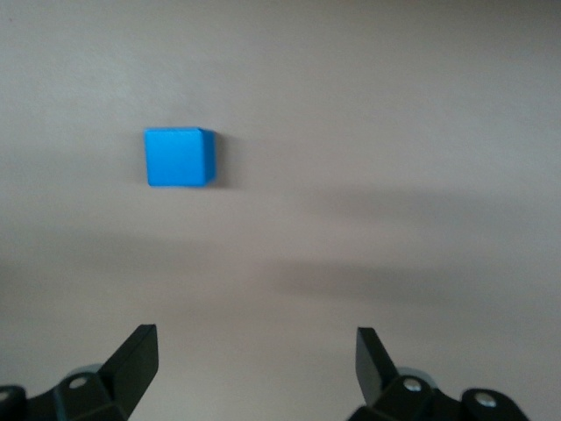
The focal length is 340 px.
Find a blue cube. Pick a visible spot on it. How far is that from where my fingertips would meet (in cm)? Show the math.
Where the fingertips would meet: at (260, 335), depth: about 16.4 cm
Blue cube: at (181, 157), depth: about 28.1 cm
Forward = object depth - fingertip depth = 28.1 - 16.4 = 11.7 cm
Right of the fingertips: about -7.4 cm
Down from the fingertips: about -10.5 cm
Straight-line distance = sqrt(forward^2 + right^2 + down^2) = sqrt(11.7^2 + (-7.4)^2 + (-10.5)^2) = 17.4 cm
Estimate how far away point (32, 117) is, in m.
0.322
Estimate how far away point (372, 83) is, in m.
0.314
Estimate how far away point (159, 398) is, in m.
0.386
